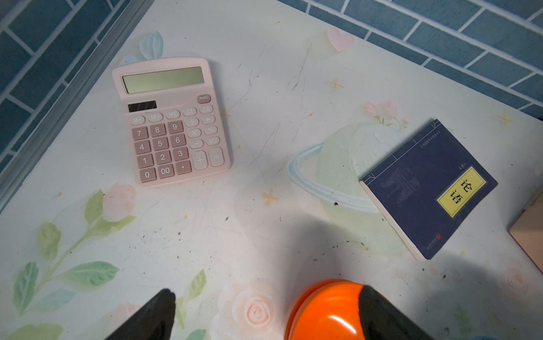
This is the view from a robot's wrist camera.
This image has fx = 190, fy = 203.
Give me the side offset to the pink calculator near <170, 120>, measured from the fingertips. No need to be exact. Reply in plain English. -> It's 0.12 metres left.
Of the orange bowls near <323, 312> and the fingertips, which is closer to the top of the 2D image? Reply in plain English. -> The fingertips are closer to the top edge than the orange bowls near <323, 312>.
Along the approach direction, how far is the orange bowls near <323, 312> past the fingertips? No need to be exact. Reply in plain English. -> That'd be 0.06 metres.
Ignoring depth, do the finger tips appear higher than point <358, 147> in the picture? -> No.
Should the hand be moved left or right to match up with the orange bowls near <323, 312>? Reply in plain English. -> It's right for the orange bowls near <323, 312>.
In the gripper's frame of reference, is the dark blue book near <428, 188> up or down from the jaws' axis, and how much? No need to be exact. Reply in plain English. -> Move the gripper 0.05 metres down.
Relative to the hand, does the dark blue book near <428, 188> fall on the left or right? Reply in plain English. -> Easy: right.
